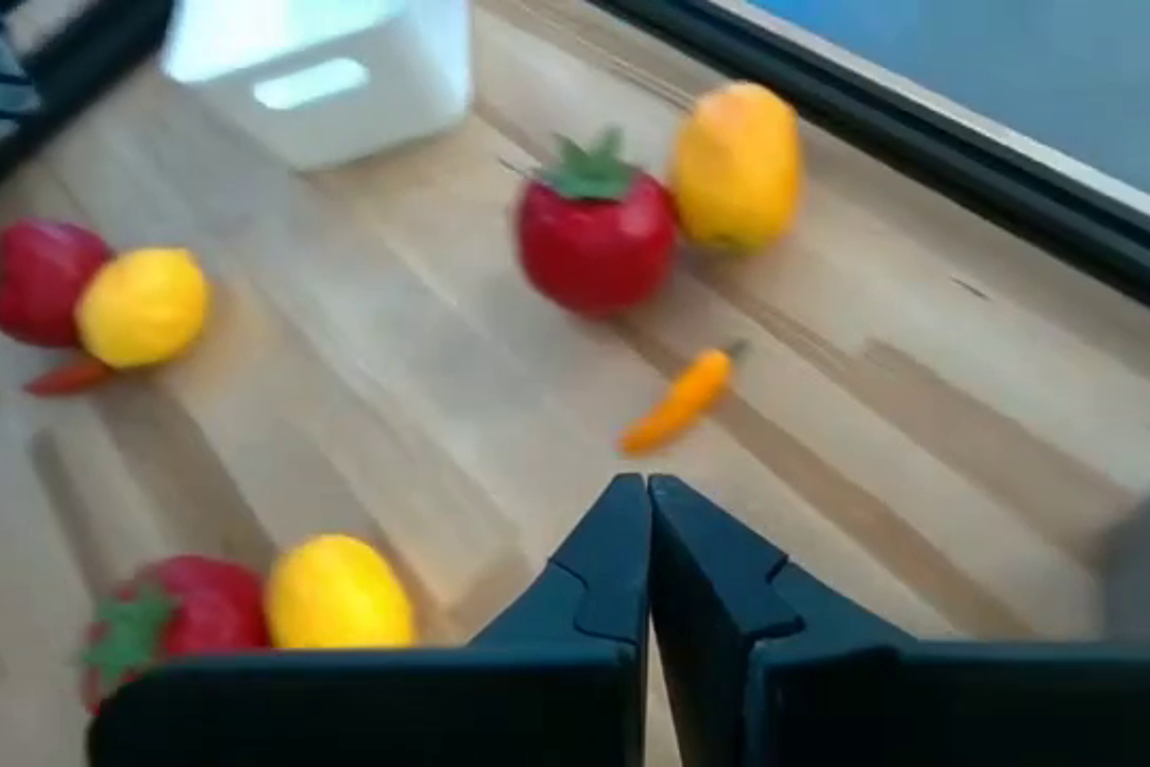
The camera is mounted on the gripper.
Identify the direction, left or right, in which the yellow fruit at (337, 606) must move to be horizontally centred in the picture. Right.
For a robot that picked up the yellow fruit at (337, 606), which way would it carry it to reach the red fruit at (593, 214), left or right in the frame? Right.
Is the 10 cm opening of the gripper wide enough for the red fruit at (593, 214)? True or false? True.
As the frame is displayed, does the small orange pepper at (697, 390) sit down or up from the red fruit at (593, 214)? Down.
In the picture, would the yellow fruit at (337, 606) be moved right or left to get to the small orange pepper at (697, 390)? Right.
